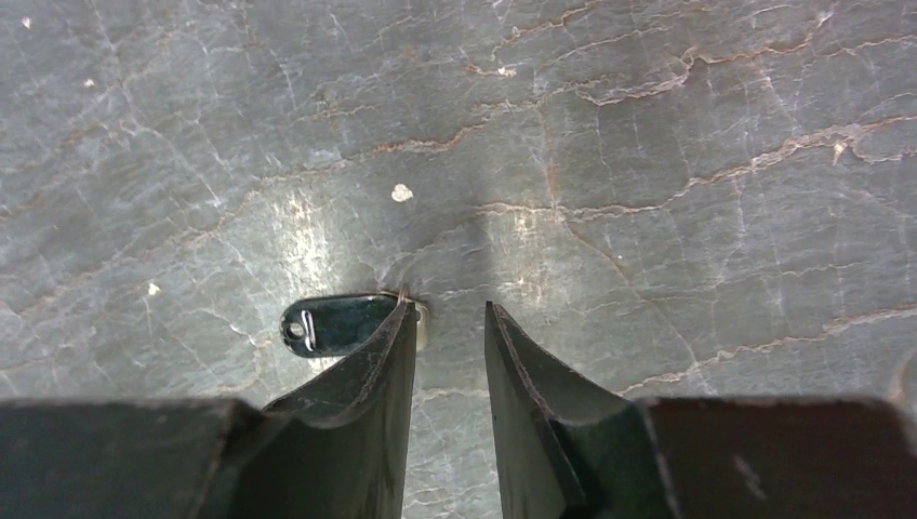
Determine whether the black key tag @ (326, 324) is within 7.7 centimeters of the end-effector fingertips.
yes
